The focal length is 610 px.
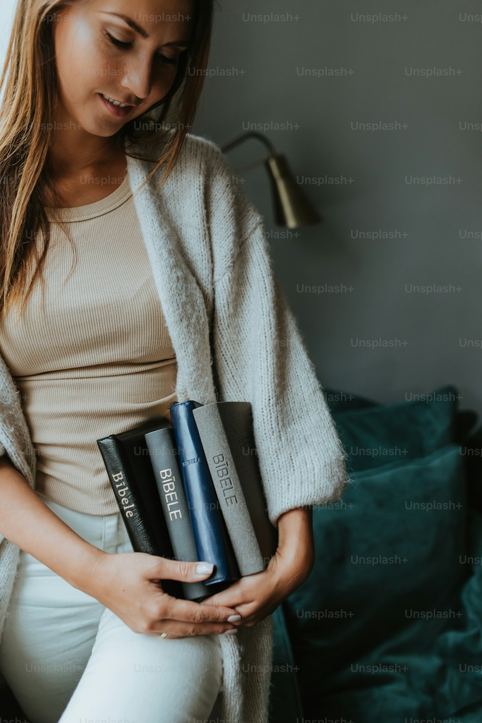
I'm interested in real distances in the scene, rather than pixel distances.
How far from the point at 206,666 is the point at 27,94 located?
0.76 m

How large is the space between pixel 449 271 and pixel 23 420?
1.42m

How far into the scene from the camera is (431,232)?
1824 mm

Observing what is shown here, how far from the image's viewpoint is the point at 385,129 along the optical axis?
1.74 meters

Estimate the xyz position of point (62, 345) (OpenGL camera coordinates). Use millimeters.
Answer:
(-243, 22, -830)

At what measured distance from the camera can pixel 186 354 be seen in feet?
2.83

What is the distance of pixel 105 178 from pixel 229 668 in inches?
27.9

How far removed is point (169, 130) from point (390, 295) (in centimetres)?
110

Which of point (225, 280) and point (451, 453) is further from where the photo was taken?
point (451, 453)

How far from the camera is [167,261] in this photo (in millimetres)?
851

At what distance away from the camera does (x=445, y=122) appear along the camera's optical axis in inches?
68.3

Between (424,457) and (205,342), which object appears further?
(424,457)

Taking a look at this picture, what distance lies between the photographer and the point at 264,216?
1.83m

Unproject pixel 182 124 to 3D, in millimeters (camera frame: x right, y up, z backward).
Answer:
(-85, 346, -888)

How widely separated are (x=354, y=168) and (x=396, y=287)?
38cm

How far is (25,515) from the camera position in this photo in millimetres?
802

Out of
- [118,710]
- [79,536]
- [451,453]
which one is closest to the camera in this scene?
[118,710]

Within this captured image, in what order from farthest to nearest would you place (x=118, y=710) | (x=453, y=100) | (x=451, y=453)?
(x=453, y=100) → (x=451, y=453) → (x=118, y=710)

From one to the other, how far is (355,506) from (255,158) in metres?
1.03

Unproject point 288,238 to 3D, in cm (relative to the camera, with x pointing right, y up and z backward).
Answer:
(14, 37, -184)

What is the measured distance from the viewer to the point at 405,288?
1.88 meters

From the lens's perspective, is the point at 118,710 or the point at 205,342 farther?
the point at 205,342

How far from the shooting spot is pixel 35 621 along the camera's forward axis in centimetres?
82
